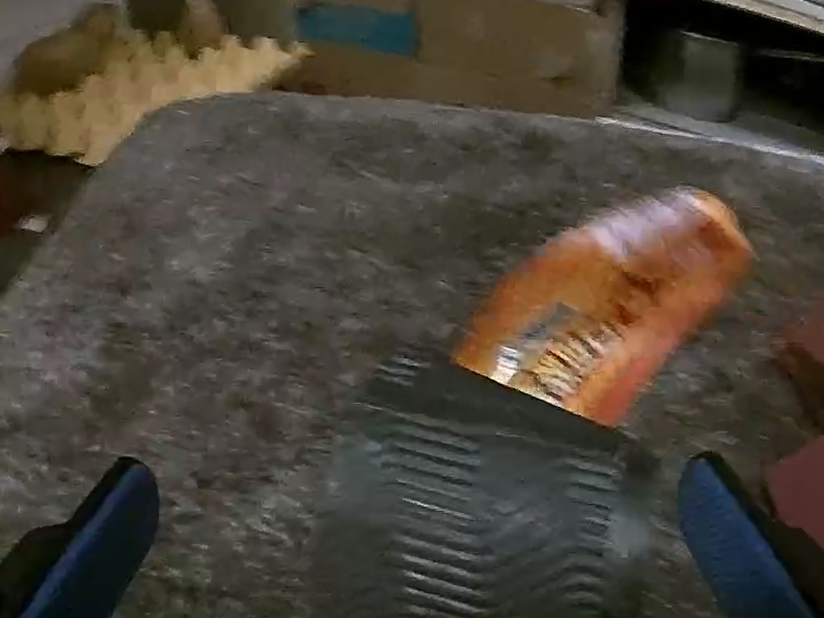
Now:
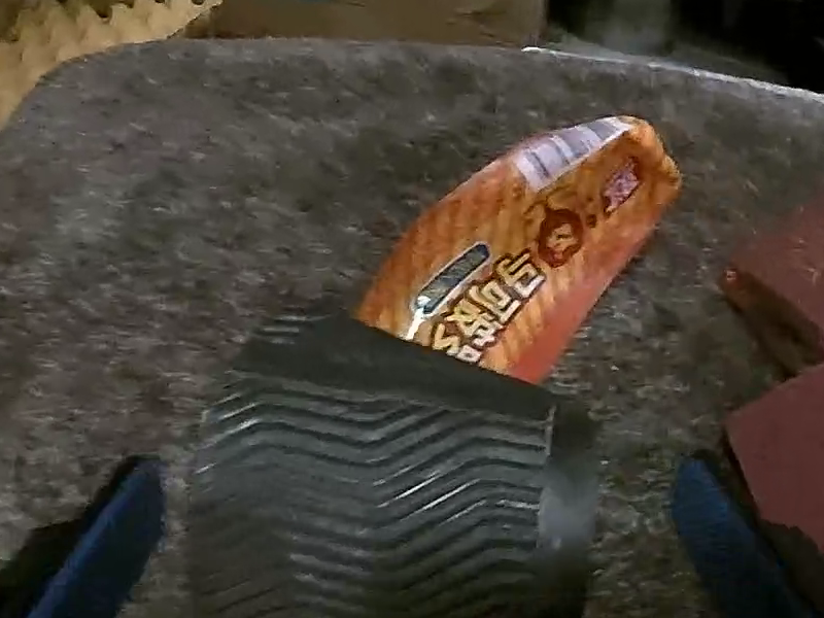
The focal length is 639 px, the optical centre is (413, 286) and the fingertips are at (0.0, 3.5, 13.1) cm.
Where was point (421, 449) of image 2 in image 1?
[517, 474]
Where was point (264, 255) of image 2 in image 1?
[364, 304]
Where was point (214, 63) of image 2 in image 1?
[313, 120]
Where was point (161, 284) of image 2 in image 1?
[271, 324]
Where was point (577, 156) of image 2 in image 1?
[651, 228]
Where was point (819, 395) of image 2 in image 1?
out of view
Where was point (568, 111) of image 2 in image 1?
[640, 183]
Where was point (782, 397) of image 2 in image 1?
[816, 450]
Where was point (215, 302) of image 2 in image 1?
[320, 343]
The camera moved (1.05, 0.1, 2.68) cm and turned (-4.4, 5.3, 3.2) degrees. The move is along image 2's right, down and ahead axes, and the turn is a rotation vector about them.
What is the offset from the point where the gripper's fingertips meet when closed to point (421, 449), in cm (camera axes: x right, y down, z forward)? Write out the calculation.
Same point in image 1: (517, 474)
Lens distortion: too large to triangulate
Depth by eye ≈ 11.2 cm
Right of the camera = (x − centre x) × depth / focal length = (421 − 413) × 11.2 / 639 = 0.1 cm
Down from the camera = (y − centre y) × depth / focal length = (449 − 286) × 11.2 / 639 = 2.9 cm
Offset = (right, down, depth) − fingertips = (0.1, 2.9, 11.2) − (0.0, 3.5, 13.1) = (0.1, -0.6, -1.9) cm
Between the fingers? maybe
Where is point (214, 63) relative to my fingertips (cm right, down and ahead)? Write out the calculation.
Same point in image 1: (313, 120)
Lens distortion: too large to triangulate
Depth by eye ≈ 31.8 cm
Right of the camera ≈ -10.8 cm
Down from the camera ≈ -12.0 cm
Offset = (right, down, depth) − fingertips = (-10.8, -12.0, 31.8) − (0.0, 3.5, 13.1) = (-10.8, -15.5, 18.7) cm
Between the fingers? no
